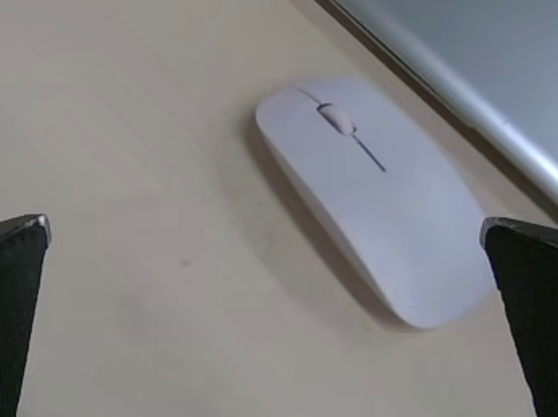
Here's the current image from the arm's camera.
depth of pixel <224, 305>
approx. 8.4 inches
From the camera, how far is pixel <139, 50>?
approx. 10.3 inches
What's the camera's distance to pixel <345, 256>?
approx. 9.1 inches
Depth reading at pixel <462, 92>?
approx. 10.7 inches
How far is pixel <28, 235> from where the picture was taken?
approx. 3.6 inches
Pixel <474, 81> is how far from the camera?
approx. 10.8 inches
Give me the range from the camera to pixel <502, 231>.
approx. 4.0 inches
